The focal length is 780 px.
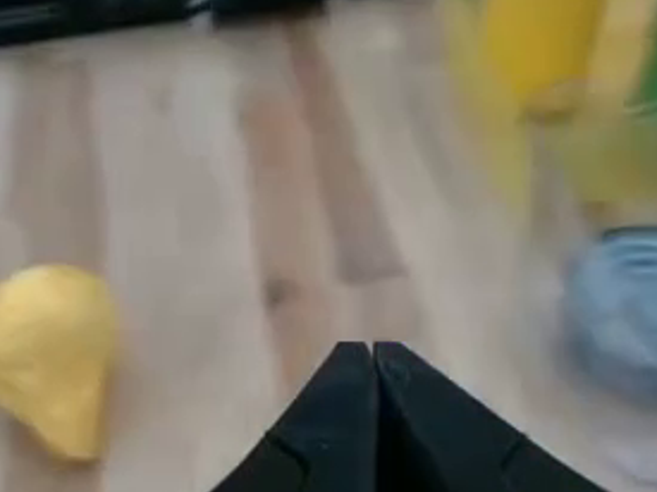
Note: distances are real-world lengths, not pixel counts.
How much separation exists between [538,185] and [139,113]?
0.274m

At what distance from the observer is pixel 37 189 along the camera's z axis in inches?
19.29

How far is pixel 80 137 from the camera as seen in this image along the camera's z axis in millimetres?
523

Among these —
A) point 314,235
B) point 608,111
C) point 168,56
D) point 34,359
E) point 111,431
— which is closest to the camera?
point 34,359

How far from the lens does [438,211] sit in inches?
18.33

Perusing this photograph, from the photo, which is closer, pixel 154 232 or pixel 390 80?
pixel 154 232

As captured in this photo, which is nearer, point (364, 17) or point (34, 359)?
point (34, 359)

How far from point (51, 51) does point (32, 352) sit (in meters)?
0.329

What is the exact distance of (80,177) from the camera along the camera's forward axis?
497 millimetres

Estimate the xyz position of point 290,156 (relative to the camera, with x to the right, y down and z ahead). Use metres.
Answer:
(-0.025, -0.058, 0.503)

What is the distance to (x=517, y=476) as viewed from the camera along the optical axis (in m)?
0.068

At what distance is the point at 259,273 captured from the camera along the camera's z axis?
0.439 m

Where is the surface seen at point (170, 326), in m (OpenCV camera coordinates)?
(-0.085, 0.043, 0.416)

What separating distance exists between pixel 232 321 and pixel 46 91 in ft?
0.853

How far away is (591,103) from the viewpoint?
1.714ft

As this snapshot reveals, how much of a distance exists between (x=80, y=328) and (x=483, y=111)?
0.937 feet

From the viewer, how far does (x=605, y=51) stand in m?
0.556

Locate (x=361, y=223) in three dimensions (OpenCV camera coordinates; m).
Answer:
(0.019, -0.013, 0.462)

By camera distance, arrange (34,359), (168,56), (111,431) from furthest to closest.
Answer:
(168,56)
(111,431)
(34,359)

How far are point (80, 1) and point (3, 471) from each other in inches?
14.70

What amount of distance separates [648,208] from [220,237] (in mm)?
250

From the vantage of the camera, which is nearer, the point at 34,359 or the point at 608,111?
the point at 34,359

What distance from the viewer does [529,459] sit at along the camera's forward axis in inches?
2.81
